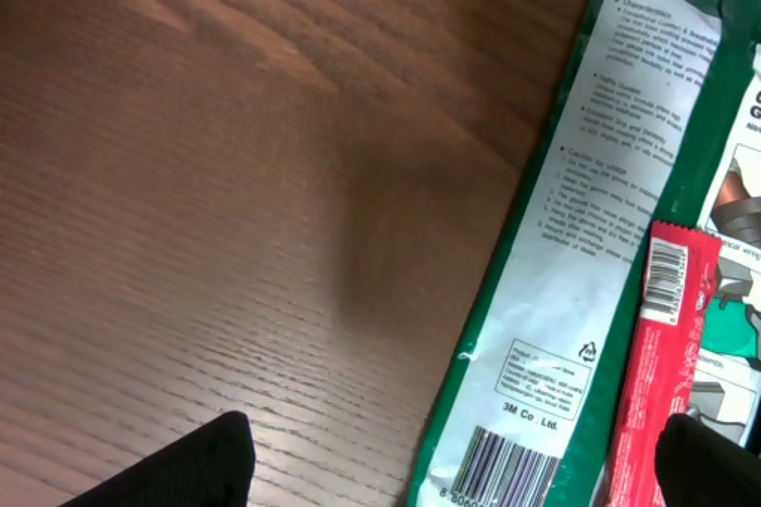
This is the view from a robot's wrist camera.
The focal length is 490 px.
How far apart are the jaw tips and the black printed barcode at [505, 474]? 10.9 cm away.
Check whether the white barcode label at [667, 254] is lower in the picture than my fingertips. No.
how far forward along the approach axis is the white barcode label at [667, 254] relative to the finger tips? Approx. 10.7 cm.
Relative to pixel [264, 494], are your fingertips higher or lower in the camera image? In the camera image, the fingertips appear higher than pixel [264, 494].
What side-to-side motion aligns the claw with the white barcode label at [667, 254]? Approximately 8.7 cm to the right.
